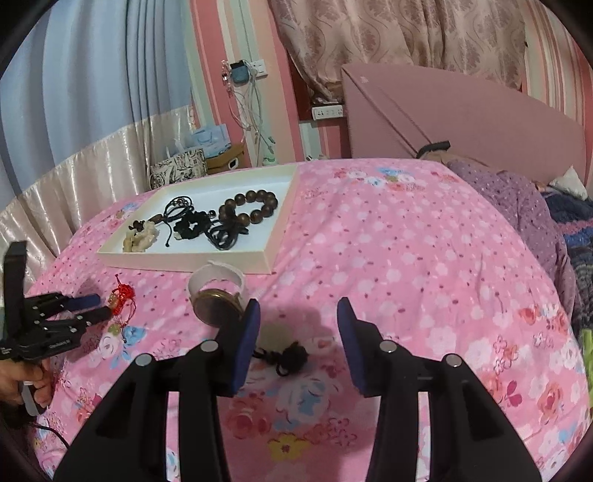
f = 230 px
Q: What's the z-distance of the pendant seen at (121, 298) from the camera, in inches?
A: 9.0
Q: What's the z-distance of the surface at (486, 227) from the camera, in inches?
A: 9.0
Q: What's the z-distance of the pink board seen at (463, 118) from the camera, in inches?
A: 29.0
Q: What's the z-distance of the surface at (420, 324) from the camera, in inches?
A: 6.2
Q: What's the z-distance of the surface at (184, 302) from the camera, in inches?
A: 8.8
Q: What's the z-distance of the pale strap seen at (196, 280) from the camera, in inches?
A: 9.0
Q: From this vantage point, how far off is the surface at (358, 94), in inches?
A: 31.2
